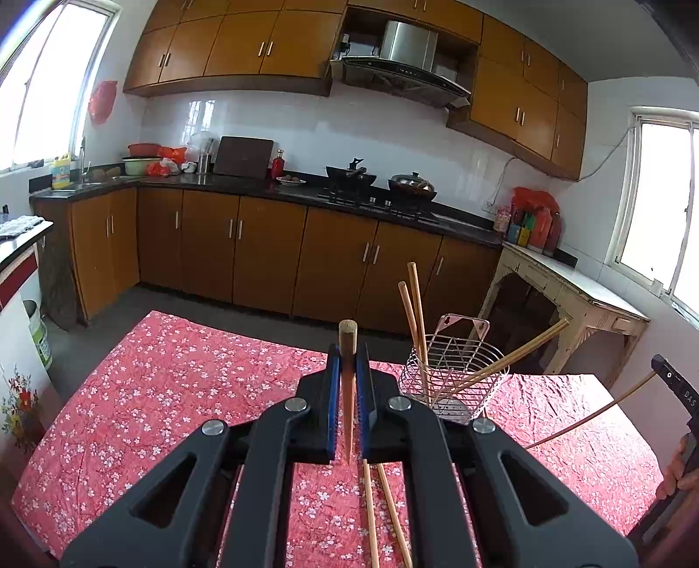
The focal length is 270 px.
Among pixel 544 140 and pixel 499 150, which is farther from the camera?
pixel 499 150

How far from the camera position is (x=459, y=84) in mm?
1428

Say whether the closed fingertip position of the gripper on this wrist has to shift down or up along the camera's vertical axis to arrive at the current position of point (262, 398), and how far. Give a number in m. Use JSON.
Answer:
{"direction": "down", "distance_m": 0.130}

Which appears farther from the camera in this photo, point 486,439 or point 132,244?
point 132,244

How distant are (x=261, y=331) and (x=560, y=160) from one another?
7.910 feet

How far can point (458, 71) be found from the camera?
1.42 meters

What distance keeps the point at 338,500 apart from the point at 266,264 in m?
1.36

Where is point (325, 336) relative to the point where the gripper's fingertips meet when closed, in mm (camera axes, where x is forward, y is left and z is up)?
(1456, 138, -277)

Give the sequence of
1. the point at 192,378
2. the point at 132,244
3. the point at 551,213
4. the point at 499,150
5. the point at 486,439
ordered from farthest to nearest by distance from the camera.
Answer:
the point at 499,150
the point at 551,213
the point at 132,244
the point at 192,378
the point at 486,439

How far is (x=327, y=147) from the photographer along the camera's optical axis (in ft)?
5.68

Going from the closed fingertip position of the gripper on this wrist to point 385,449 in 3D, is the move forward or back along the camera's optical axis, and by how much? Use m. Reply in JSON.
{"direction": "back", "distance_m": 0.066}

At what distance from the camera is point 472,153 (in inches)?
68.66

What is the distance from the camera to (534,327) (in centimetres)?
121.3

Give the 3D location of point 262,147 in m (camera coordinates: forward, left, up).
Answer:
(1.665, 0.612, 0.968)

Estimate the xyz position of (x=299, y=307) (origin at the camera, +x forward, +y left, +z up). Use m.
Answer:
(1.598, 0.299, -0.143)

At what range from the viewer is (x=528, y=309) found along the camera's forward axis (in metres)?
1.46

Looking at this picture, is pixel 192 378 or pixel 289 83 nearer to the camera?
pixel 192 378

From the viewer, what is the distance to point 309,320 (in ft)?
5.57

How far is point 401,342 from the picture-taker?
167.3cm

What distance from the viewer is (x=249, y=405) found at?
1.087 feet

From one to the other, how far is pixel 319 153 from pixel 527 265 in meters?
1.51

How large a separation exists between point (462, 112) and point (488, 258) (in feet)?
3.20

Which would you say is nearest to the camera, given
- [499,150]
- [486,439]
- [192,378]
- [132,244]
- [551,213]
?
[486,439]

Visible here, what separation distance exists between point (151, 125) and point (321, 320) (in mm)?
2197

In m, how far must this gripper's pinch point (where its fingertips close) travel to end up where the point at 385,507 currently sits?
0.25

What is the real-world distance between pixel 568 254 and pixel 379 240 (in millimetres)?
1531

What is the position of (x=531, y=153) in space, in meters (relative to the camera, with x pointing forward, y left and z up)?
(1.433, -1.306, 0.935)
